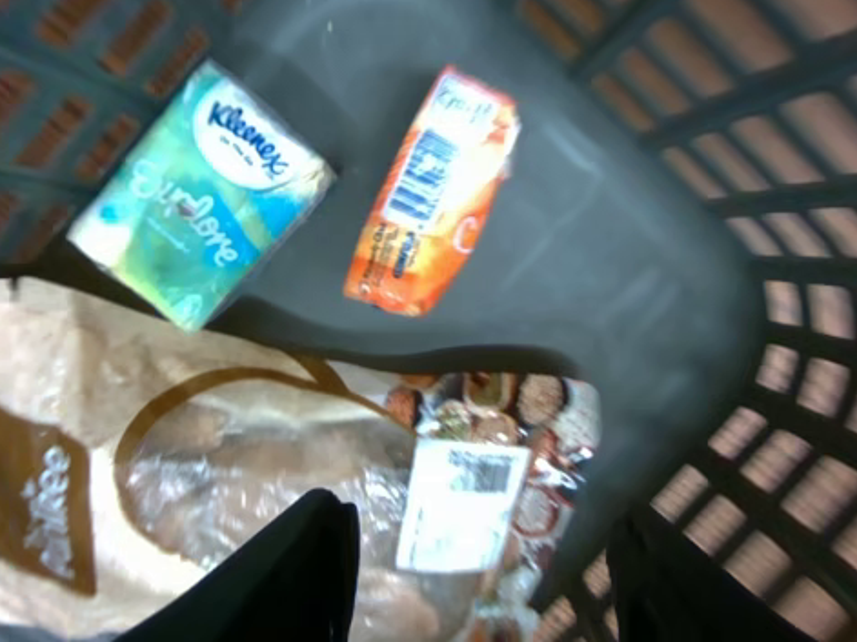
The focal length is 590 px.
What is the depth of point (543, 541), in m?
0.222
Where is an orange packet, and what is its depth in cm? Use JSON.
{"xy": [448, 171], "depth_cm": 17.3}
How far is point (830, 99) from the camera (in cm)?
12.9
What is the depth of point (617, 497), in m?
0.244
